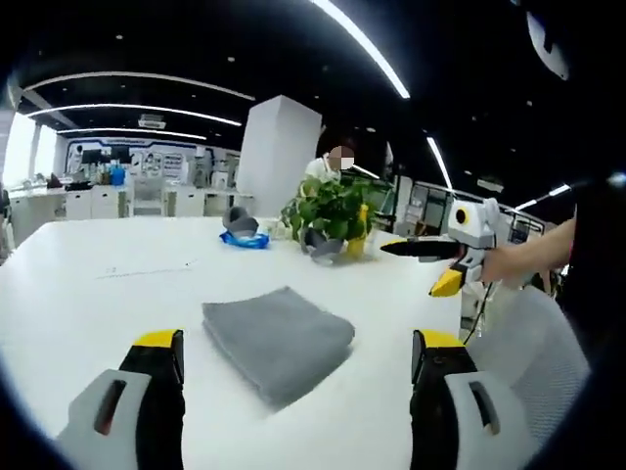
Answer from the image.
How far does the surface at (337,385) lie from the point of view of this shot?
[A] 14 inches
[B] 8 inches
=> B
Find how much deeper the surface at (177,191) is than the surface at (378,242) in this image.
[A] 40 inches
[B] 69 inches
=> A
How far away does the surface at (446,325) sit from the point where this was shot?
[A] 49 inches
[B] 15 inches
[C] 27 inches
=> B
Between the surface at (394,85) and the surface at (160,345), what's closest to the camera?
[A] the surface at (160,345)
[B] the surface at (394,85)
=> A
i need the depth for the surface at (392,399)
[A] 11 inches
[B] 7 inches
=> B
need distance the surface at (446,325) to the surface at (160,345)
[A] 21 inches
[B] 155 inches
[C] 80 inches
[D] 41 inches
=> A
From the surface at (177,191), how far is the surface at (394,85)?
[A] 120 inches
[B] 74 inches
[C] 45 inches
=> A
